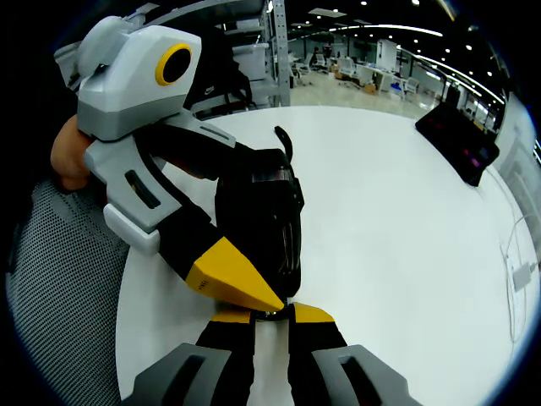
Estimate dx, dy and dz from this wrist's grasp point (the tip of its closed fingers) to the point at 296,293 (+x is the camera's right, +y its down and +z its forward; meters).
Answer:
(0.015, 0.001, 0.005)

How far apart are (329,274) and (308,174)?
0.12 metres

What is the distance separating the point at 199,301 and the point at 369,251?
0.514ft

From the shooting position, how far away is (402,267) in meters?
0.13

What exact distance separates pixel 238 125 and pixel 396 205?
1.086 feet

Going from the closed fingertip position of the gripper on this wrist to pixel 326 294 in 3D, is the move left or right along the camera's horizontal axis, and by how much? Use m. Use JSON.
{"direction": "right", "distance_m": 0.039}

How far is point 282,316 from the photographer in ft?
0.37

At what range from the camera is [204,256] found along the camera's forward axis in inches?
2.92

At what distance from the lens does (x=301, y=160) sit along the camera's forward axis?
0.736ft

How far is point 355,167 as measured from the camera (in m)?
0.21

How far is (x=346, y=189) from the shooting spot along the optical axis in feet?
0.61

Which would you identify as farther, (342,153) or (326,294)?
(342,153)

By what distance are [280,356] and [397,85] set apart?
4.86 meters

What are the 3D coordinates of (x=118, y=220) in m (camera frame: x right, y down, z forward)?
(-0.072, 0.003, 0.061)

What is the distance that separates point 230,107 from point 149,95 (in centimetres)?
98.4

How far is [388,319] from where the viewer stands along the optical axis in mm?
105

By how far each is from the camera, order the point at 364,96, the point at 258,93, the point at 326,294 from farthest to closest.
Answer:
1. the point at 364,96
2. the point at 258,93
3. the point at 326,294

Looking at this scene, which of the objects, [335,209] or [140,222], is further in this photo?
[335,209]

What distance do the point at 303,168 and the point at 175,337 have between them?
227mm

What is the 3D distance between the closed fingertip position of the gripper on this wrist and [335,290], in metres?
0.05

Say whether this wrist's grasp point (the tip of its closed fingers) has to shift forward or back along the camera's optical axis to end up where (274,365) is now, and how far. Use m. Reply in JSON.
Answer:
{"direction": "back", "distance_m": 0.028}

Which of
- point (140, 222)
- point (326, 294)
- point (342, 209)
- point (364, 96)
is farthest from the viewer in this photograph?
point (364, 96)

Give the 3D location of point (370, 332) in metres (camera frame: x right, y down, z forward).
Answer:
(0.077, 0.092, 0.102)

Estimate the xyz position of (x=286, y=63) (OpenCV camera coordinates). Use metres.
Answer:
(0.073, -0.767, 0.669)

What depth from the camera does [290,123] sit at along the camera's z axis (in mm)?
315

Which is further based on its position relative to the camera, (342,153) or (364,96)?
(364,96)

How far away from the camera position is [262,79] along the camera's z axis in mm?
963
